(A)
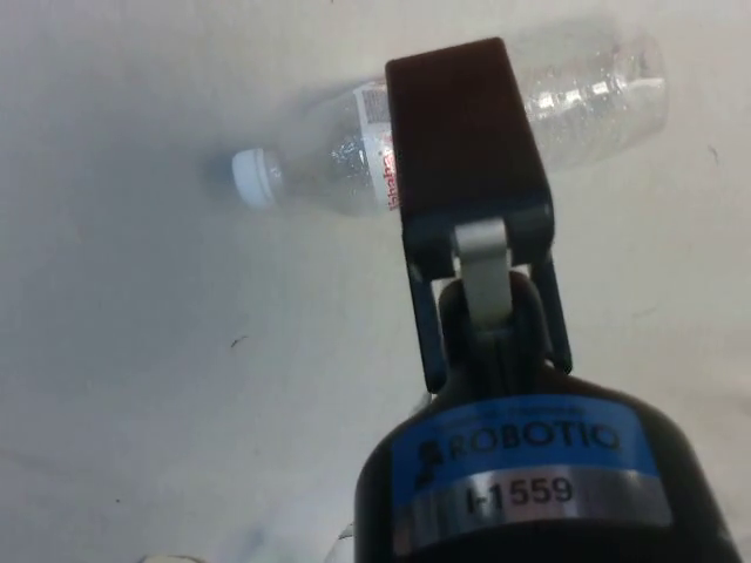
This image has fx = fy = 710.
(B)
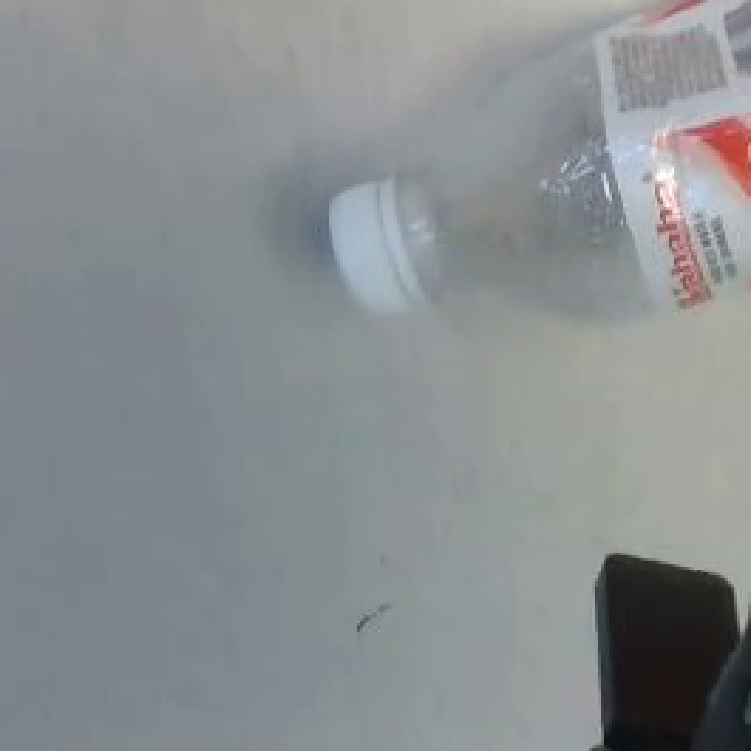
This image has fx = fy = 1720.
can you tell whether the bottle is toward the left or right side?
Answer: right
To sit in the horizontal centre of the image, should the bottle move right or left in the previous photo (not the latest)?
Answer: left
